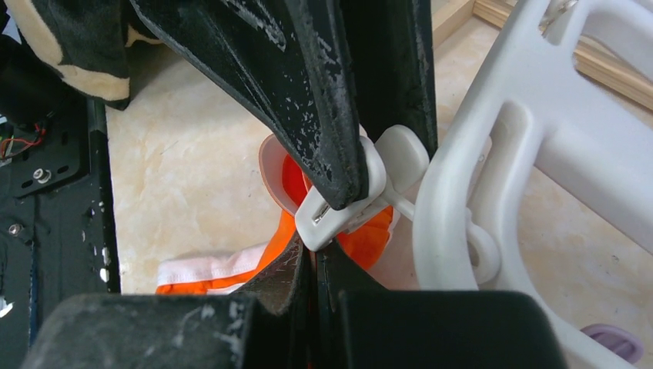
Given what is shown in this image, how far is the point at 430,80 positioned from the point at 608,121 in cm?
4.5

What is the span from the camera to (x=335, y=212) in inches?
3.53

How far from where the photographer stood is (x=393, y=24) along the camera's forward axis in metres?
0.072

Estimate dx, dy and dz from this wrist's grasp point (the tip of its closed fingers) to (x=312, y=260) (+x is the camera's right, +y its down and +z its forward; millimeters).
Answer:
(-1, 3, -43)

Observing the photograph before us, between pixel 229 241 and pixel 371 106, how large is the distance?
199 mm

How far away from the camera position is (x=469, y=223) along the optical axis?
0.064 meters

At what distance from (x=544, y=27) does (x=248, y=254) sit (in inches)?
8.58

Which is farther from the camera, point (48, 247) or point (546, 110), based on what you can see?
point (48, 247)

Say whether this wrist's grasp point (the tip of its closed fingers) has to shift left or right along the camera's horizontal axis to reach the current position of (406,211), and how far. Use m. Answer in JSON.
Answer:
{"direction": "right", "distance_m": 0.023}

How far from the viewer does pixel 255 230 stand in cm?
25.5

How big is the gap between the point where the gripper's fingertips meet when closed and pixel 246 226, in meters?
0.124

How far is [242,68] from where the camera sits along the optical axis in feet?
0.261

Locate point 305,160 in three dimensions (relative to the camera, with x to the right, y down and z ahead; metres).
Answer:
(-0.005, -0.006, 0.077)

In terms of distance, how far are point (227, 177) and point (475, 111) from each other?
0.235 meters

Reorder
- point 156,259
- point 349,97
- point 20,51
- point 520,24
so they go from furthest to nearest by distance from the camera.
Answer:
point 20,51, point 156,259, point 520,24, point 349,97

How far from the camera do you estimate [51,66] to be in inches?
11.00

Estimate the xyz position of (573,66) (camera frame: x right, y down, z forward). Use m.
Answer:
(0.063, -0.031, 0.084)

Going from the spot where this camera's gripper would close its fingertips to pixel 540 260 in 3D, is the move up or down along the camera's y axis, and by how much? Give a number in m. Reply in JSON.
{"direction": "down", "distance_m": 0.027}

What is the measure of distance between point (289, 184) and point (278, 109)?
0.057 metres

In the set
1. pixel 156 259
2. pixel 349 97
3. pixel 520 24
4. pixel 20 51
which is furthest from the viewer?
pixel 20 51

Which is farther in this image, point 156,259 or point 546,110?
point 156,259

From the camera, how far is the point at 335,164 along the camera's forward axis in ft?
0.225

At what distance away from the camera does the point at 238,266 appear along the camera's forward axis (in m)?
0.242

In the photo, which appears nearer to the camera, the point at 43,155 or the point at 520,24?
the point at 520,24

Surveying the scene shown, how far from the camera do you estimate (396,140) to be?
8.1 centimetres

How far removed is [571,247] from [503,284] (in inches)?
7.63

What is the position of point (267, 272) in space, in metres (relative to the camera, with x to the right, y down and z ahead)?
(-0.016, 0.024, 0.092)
